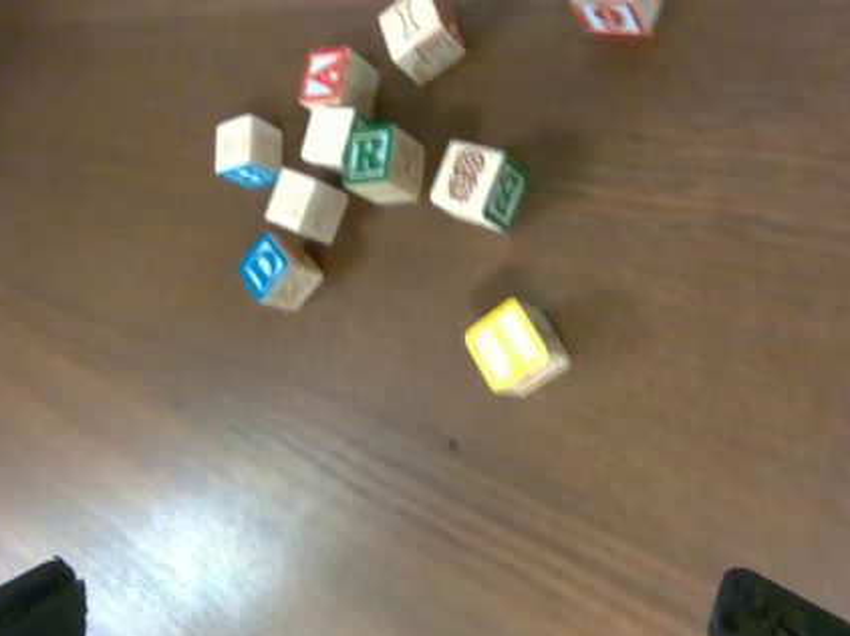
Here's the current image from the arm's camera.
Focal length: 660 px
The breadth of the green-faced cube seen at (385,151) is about 4.2cm.
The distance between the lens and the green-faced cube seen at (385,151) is 33.3cm.
